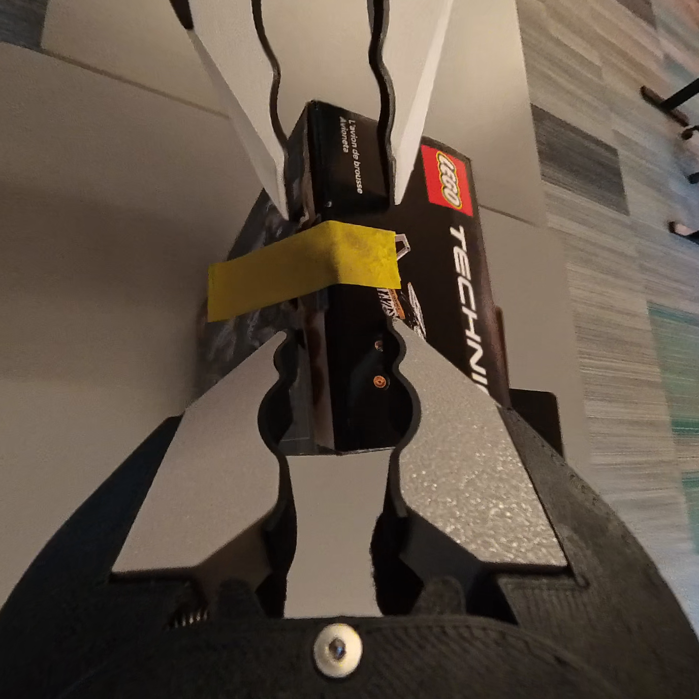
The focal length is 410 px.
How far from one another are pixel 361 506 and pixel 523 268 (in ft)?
1.437

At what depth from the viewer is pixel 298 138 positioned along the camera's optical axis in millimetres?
171

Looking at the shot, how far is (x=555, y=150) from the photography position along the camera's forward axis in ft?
7.253

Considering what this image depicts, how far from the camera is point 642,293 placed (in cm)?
229.2

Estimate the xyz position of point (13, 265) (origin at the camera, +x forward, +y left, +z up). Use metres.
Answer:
(0.330, 0.270, 0.066)

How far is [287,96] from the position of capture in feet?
1.806

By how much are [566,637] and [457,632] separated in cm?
1.6

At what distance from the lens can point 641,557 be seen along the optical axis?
64 mm

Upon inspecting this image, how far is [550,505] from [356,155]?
0.479 feet

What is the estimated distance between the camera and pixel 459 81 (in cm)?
73.8

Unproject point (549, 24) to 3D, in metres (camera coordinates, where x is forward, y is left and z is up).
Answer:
(2.506, -1.176, 1.900)

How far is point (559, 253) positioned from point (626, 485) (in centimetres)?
165.2

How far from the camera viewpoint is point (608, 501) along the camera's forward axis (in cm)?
174.6

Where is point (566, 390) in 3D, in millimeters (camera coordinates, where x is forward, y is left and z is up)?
(614, -325, -64)

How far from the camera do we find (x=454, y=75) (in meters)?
0.734

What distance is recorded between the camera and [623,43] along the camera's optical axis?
2950 mm
